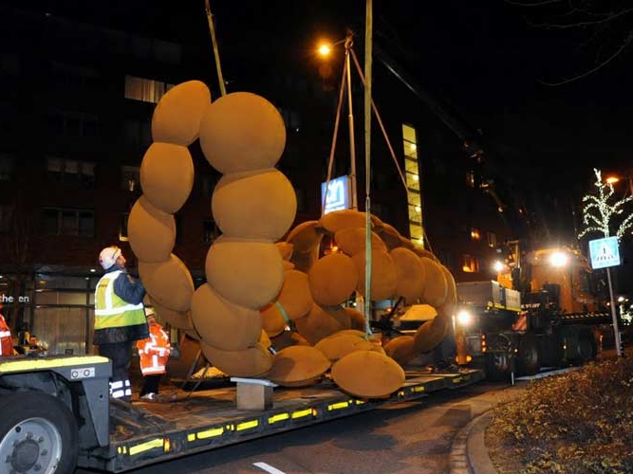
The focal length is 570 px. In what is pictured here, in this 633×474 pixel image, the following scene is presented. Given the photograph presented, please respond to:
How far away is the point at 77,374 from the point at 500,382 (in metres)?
11.6

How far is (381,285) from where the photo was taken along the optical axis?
358 inches

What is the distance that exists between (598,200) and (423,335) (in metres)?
13.9

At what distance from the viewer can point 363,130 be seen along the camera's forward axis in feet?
128

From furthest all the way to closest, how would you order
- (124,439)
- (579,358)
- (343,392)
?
(579,358) > (343,392) > (124,439)

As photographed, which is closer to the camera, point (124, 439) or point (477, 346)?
point (124, 439)

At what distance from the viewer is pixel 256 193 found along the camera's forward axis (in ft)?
20.0

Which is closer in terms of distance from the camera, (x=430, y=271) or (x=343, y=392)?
(x=343, y=392)

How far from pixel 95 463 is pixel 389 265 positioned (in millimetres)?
5463

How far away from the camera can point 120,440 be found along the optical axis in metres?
5.05

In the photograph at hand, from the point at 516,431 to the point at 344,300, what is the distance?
141 inches

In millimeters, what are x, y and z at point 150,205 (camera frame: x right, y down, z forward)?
(-1986, -380, 6890)

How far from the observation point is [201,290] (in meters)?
6.49

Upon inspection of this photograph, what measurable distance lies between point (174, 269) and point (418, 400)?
662 cm

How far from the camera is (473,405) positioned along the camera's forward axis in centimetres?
1065

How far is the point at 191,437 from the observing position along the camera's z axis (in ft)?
18.2

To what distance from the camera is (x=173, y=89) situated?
706 cm

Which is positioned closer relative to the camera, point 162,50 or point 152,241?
point 152,241

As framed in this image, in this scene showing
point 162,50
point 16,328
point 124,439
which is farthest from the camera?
point 162,50

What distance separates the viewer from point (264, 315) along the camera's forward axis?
371 inches

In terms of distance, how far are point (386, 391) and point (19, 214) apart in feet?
78.8

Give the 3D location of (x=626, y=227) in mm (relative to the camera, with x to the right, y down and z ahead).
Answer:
(14209, -413, 25913)

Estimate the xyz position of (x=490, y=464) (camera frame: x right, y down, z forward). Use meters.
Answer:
(1.76, 2.30, 5.77)
